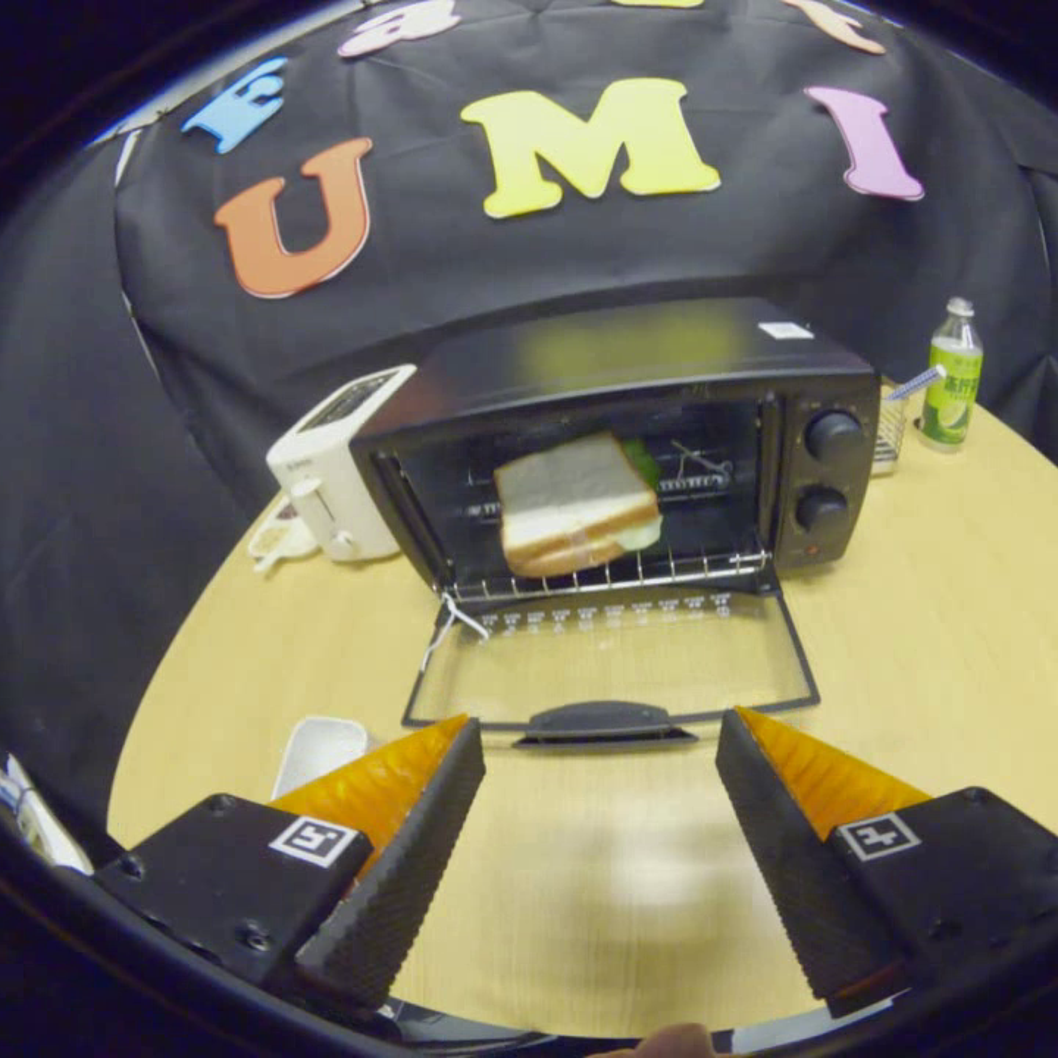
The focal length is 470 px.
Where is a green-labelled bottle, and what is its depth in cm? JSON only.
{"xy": [952, 379], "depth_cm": 36.4}
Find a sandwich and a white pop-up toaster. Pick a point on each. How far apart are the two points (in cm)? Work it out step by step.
Sandwich: pixel (578, 509), depth ~ 30.9 cm
White pop-up toaster: pixel (334, 462), depth ~ 36.1 cm
Difference across the image ~ 22.4 cm
Depth difference = 36.1 - 30.9 = 5.2 cm
Distance = sqrt(difference across the image**2 + depth difference**2) = sqrt(22.4**2 + 5.2**2) = 23.0 cm
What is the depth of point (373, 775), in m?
0.10
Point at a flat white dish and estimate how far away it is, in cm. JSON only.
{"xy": [316, 748], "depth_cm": 26.6}
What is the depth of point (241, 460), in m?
0.71
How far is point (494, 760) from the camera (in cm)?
27.0
